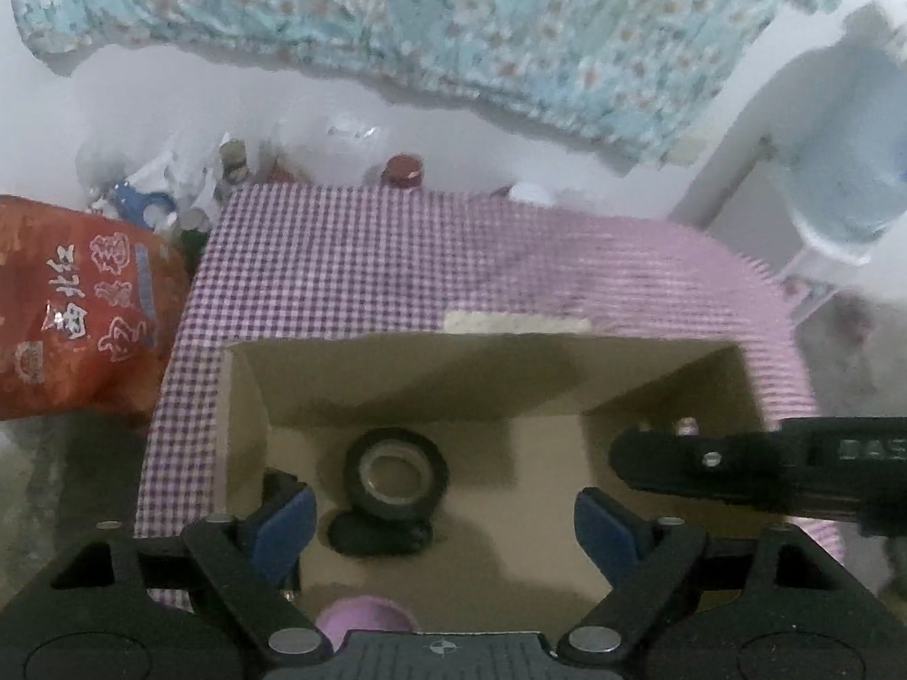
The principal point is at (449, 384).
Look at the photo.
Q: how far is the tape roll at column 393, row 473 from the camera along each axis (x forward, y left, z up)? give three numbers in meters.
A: (0.313, 0.033, -0.062)
